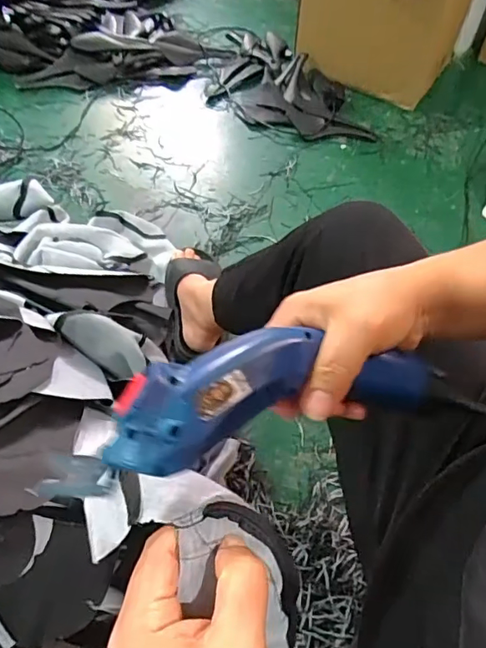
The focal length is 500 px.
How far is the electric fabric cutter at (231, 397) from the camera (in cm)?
27.6
